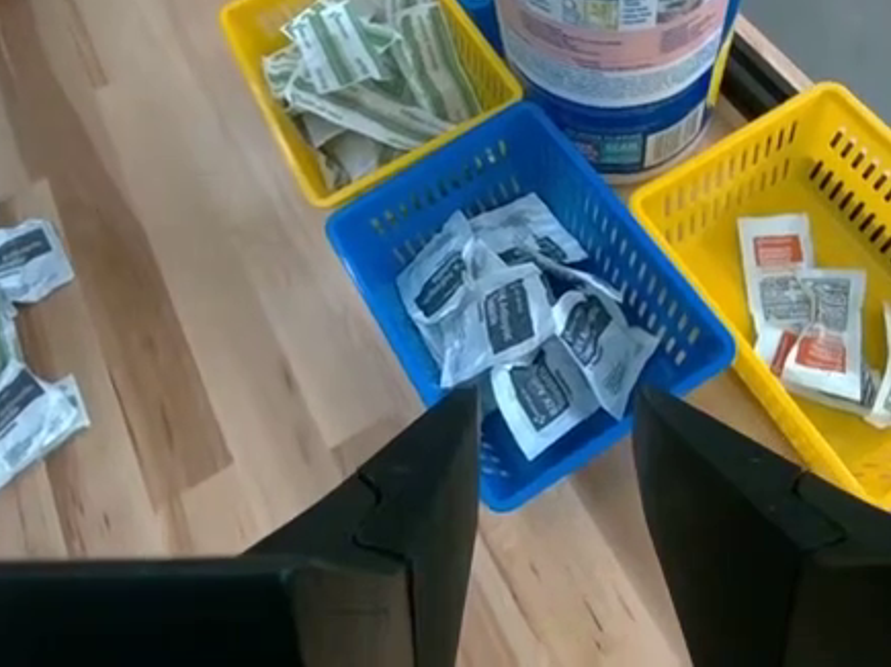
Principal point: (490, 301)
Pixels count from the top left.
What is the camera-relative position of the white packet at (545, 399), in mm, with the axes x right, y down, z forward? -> (19, 43, 282)
